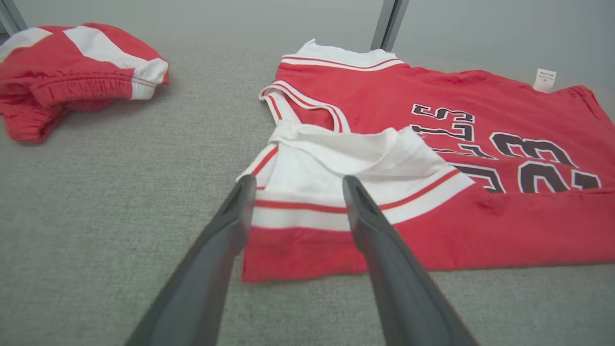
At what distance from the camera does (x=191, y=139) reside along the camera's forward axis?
7.35 inches

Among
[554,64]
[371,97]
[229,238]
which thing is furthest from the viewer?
[554,64]

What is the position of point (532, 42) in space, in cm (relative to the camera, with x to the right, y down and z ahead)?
(64.0, -36.4, 63.7)

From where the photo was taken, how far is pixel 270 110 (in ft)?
0.715

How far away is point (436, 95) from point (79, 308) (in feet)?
1.104

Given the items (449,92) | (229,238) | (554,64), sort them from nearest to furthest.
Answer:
1. (229,238)
2. (449,92)
3. (554,64)

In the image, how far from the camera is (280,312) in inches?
4.83

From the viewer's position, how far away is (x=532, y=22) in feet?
1.973

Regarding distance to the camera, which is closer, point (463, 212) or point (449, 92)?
point (463, 212)

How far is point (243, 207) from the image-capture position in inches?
3.32

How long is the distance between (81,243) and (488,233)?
0.250 metres

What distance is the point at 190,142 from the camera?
0.184 metres

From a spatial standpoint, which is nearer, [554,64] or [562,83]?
[562,83]

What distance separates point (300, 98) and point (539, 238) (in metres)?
0.211

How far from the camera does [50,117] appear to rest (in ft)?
0.573

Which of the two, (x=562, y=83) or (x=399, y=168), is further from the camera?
(x=562, y=83)

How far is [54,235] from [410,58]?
1.439ft

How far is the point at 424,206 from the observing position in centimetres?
14.9

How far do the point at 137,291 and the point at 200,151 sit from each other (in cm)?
9.9

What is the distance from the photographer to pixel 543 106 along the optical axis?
0.277 metres

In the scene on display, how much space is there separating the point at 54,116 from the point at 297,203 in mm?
215

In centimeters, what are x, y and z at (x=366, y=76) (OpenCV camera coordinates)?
(6.7, -10.8, 27.2)

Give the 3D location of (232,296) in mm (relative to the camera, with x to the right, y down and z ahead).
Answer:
(-41, 69, 126)
